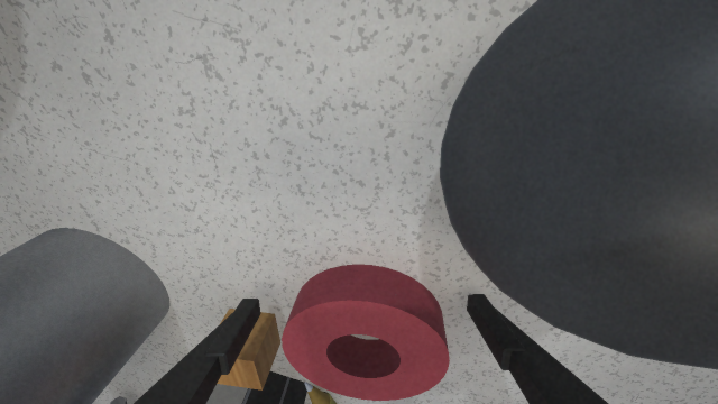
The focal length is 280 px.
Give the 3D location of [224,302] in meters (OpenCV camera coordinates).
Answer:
(-0.069, 0.051, 0.142)

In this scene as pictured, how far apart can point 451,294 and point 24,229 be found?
20.2 centimetres

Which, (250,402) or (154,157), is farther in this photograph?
(250,402)

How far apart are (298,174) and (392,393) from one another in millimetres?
112

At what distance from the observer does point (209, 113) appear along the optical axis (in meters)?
0.092

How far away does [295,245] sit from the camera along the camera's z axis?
117 mm

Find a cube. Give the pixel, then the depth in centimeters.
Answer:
(255, 355), 12.3 centimeters

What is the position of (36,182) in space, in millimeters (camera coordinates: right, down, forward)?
(-135, -8, 116)

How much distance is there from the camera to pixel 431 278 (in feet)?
0.384

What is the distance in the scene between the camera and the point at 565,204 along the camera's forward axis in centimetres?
3.2

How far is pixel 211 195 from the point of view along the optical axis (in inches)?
4.29

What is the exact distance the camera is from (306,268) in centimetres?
12.3

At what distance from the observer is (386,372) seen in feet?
0.412

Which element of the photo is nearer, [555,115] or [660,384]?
[555,115]

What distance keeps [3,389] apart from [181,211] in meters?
0.071

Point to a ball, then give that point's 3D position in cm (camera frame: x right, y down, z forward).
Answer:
(597, 172), at (2.5, -0.3, 2.9)

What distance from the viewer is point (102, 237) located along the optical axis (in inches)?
5.03

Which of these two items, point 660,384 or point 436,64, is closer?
point 436,64

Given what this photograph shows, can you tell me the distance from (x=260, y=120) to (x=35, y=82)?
0.257ft
